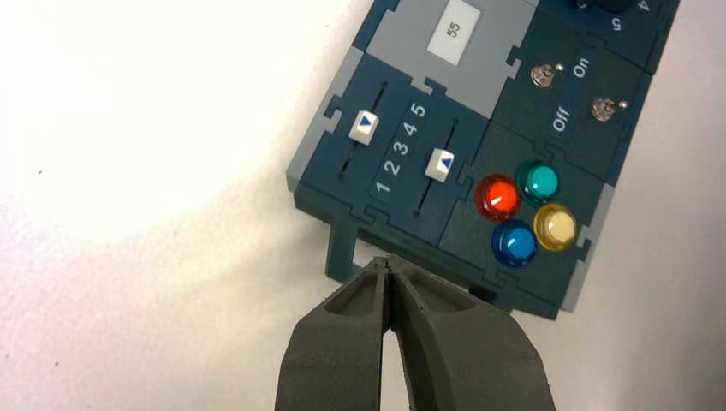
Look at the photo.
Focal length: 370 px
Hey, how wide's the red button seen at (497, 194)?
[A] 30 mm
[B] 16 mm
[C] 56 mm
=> [A] 30 mm
